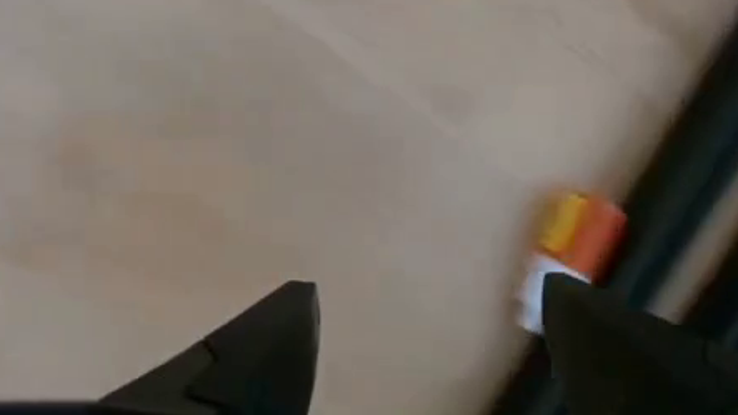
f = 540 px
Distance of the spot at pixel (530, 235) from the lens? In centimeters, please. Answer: about 18.9 centimeters
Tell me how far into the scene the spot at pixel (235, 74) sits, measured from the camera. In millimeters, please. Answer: about 153 millimeters
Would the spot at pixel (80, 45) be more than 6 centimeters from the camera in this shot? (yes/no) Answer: yes
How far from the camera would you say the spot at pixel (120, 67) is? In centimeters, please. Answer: about 14.5 centimeters
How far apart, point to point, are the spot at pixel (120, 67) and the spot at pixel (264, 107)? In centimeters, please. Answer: about 3.9 centimeters
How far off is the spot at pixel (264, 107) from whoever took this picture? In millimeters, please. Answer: about 157 millimeters
